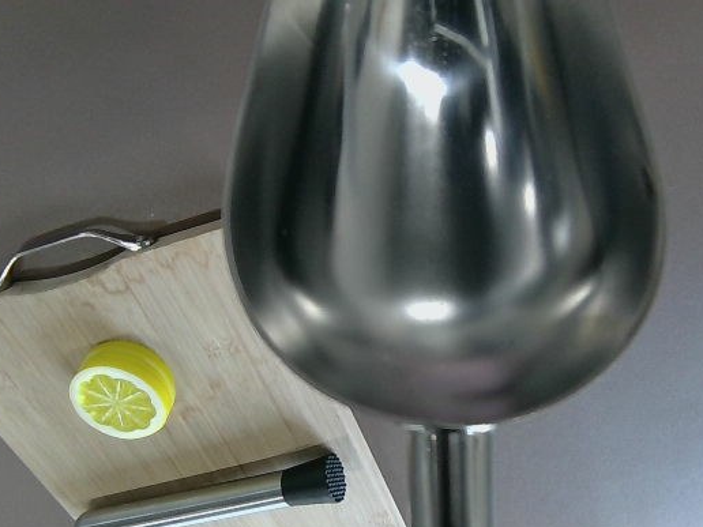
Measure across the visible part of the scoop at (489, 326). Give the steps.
Physical size ≈ 8.2 cm
Edge pixels: (255, 326), (636, 326)
Apparent size = 636 − 255 = 381 px
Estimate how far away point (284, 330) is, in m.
0.126
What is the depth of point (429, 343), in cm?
11.8
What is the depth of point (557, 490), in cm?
45.5
